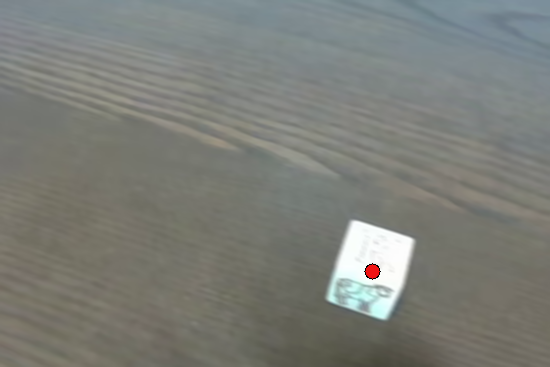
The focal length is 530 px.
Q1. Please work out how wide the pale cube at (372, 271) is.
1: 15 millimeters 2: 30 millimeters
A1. 2

